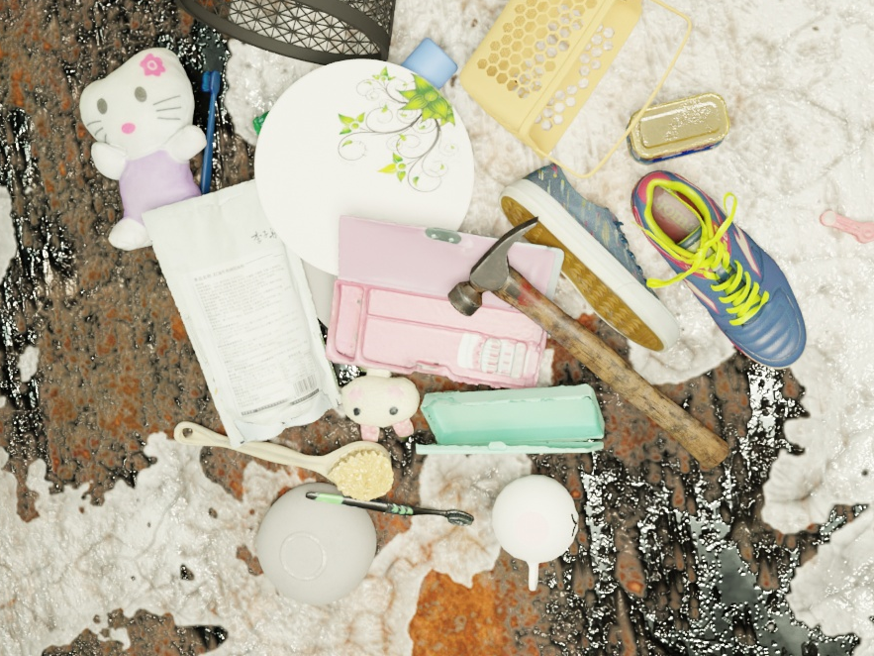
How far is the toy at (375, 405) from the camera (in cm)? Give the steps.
Opposite edges: (340, 403), (420, 403)
Actual size across the view: about 8.7 cm
Size in the image = 420 - 340 = 80 px
Focal length: about 910 px
Depth = focal length * actual size / size in the image = 910 * 8.7 / 80 = 99.0 cm
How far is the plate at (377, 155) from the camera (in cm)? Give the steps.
Opposite edges: (254, 167), (473, 167)
Actual size across the view: about 23.3 cm
Size in the image = 473 - 254 = 219 px
Depth = focal length * actual size / size in the image = 910 * 23.3 / 219 = 96.8 cm
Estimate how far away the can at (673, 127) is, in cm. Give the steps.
Opposite edges: (628, 141), (728, 117)
Actual size across the view: about 10.5 cm
Size in the image = sqrt((728 - 628)^2 + (141 - 117)^2) = 103 px
Depth = focal length * actual size / size in the image = 910 * 10.5 / 103 = 92.8 cm
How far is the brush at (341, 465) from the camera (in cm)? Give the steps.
Opposite edges: (174, 438), (391, 461)
Actual size across the view: about 24.5 cm
Size in the image = sqrt((391 - 174)^2 + (461 - 438)^2) = 218 px
Depth = focal length * actual size / size in the image = 910 * 24.5 / 218 = 102.3 cm
